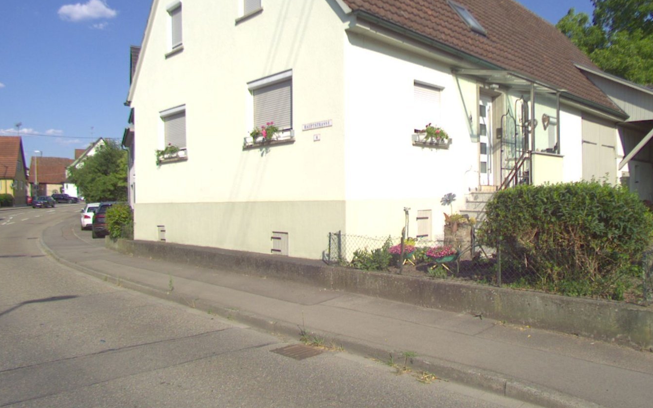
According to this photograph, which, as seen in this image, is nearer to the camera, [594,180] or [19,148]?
[594,180]

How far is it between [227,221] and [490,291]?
238 inches

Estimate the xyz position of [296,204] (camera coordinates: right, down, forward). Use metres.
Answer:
(-0.54, 0.00, 8.95)

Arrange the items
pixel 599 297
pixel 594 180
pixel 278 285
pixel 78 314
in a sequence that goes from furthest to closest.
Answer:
1. pixel 594 180
2. pixel 78 314
3. pixel 278 285
4. pixel 599 297

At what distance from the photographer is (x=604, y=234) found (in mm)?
4962

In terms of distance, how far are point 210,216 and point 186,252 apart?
134cm

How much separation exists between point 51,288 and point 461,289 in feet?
35.1

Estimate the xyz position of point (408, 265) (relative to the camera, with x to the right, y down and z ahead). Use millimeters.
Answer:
(1306, 942, 7691)

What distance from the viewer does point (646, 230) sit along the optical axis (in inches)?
198

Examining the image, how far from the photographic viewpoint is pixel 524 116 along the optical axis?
1242cm

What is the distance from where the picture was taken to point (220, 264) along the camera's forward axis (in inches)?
428

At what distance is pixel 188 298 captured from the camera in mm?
9633

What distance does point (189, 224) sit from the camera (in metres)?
11.8

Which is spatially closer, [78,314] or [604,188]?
[78,314]

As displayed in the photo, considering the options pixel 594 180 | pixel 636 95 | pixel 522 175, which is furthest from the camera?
pixel 636 95

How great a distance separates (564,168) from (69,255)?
65.3 ft

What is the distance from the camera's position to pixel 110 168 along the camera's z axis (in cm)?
4556

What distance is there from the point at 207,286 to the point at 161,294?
92cm

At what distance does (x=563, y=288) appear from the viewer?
5.45 m

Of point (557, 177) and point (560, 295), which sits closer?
point (560, 295)

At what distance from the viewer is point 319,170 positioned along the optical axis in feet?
27.8

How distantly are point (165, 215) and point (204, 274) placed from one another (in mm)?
3032

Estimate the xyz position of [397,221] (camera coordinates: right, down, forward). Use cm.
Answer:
(130, 30, 881)
